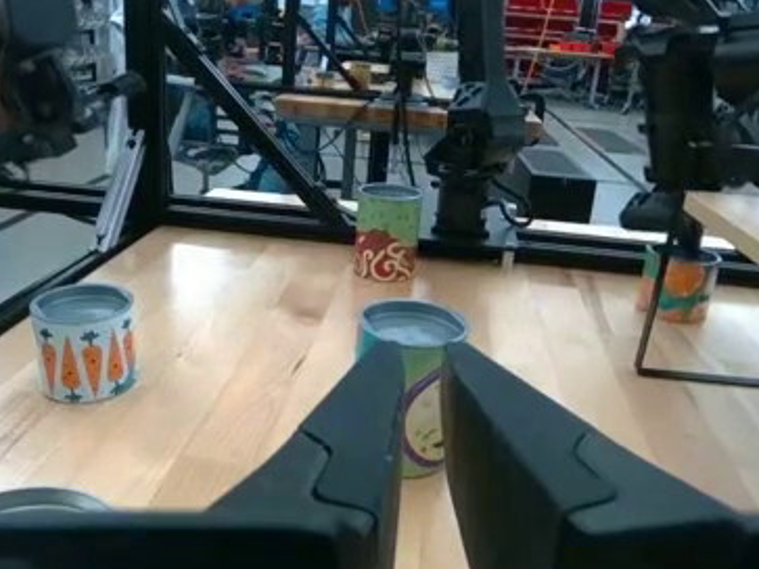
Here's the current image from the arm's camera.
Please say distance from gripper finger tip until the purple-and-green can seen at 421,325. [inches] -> 11.1 inches
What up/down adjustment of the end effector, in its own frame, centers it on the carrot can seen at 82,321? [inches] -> 5.1 inches down
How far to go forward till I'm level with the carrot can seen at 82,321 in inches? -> 11.7 inches
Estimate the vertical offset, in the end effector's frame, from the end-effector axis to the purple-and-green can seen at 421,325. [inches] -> 4.4 inches down
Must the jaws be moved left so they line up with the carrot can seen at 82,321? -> Yes
